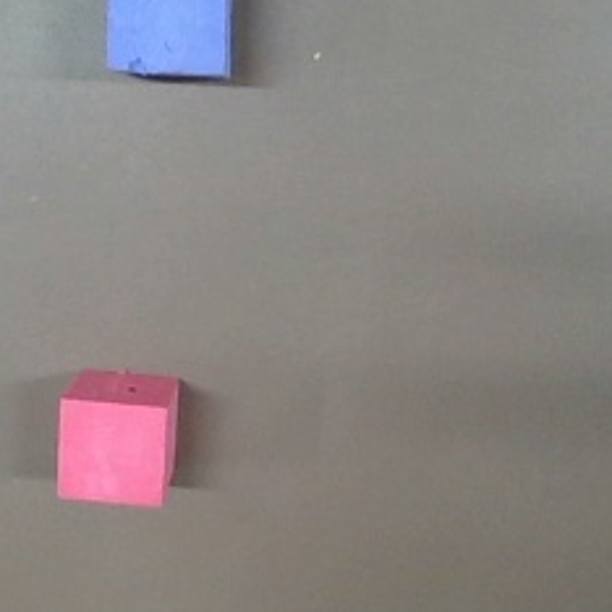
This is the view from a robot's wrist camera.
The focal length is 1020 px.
Q1. Which side border of the image, left or right, has less space between it and the red-pink cube at (x=119, y=443)?
A1. Left

Q2. If the red-pink cube at (x=119, y=443) were slid straight up to the top edge of the photo, would it still be in the left half?
A2. Yes

Q3. Discarding the one that sits lower in the picture, which of the red-pink cube at (x=119, y=443) or the purple-blue cube at (x=173, y=19) is kept?
A3. The purple-blue cube

Q4. Which half of a non-mirrored copy of this photo contains the purple-blue cube at (x=173, y=19), right or left?
A4. Left

